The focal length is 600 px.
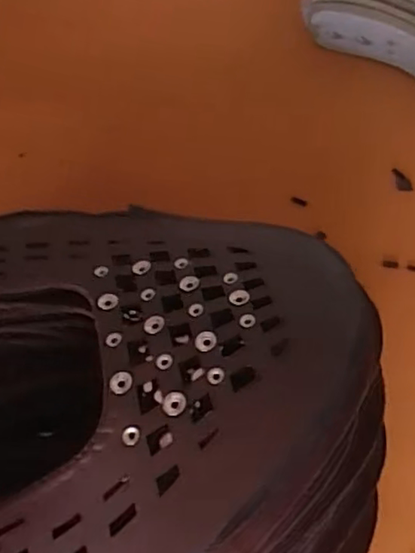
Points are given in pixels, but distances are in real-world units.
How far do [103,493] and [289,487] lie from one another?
0.063m

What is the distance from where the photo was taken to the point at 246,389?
22.3cm

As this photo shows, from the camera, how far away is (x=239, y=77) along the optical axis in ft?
1.582

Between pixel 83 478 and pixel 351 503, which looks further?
pixel 351 503

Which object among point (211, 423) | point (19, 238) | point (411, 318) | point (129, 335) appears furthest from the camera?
point (411, 318)

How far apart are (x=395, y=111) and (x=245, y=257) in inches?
8.87

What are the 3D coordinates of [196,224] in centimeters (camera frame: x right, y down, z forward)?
(-0.5, -2.6, 29.5)

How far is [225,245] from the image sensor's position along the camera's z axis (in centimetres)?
27.6

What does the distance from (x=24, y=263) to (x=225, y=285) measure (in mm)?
96

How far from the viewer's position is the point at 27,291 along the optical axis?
0.896ft

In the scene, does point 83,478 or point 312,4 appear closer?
point 83,478

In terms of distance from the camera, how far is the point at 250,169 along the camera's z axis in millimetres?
468

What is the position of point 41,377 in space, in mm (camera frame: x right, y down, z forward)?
(-78, 46, 301)

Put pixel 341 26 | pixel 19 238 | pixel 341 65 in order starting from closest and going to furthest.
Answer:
1. pixel 19 238
2. pixel 341 26
3. pixel 341 65

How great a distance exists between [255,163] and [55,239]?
22.0 cm

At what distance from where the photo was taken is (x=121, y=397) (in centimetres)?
23.3

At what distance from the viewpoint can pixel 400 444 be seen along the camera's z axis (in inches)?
13.05

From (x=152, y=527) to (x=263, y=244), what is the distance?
0.120 metres

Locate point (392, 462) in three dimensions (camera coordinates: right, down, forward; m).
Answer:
(0.098, 0.096, 0.328)

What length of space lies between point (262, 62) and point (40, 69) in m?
0.181

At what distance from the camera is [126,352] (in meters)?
0.245

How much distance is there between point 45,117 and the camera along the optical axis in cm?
46.3

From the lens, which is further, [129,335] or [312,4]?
[312,4]
